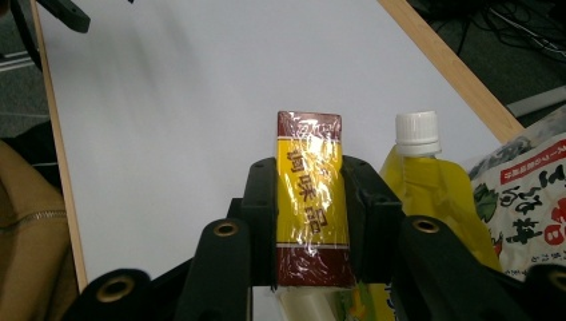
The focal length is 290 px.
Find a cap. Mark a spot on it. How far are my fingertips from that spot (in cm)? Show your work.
Where the fingertips would meet: pixel (305, 177), depth: about 11.2 cm
Cap: pixel (417, 141), depth: about 14.0 cm
Forward = object depth - fingertip depth = 14.0 - 11.2 = 2.8 cm
Right of the fingertips: about 5.6 cm
Down from the fingertips: about -1.6 cm
Total distance = sqrt(forward^2 + right^2 + down^2) = sqrt(2.8^2 + 5.6^2 + (-1.6)^2) = 6.5 cm
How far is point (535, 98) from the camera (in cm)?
129.8
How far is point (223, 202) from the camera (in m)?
0.318
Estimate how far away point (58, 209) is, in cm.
31.8
